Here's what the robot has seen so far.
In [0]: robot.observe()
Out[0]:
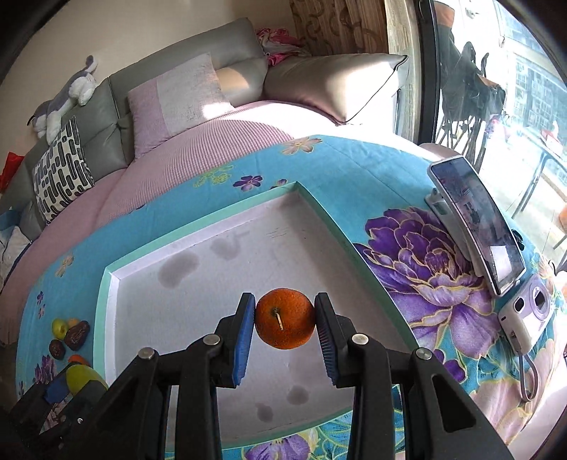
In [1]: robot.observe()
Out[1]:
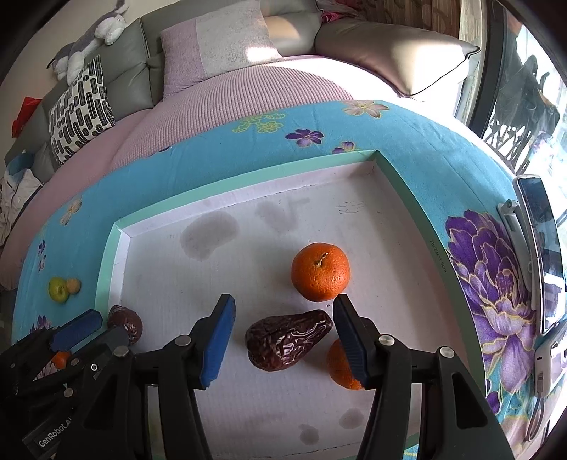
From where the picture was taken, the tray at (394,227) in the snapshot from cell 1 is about 17 centimetres away.
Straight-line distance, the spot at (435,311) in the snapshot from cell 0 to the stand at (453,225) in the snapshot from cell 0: 11 centimetres.
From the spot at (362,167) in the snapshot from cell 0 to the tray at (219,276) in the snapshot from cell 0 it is 25 centimetres.
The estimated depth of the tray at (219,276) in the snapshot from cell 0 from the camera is 22 centimetres.
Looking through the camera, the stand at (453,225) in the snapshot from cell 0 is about 19 centimetres away.
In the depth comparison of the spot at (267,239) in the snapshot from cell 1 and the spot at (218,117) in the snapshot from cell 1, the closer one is the spot at (267,239) in the snapshot from cell 1.
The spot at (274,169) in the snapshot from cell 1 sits 18 centimetres from the camera.
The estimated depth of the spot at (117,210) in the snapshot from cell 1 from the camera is 25 centimetres.
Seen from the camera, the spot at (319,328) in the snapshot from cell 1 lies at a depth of 12 centimetres.
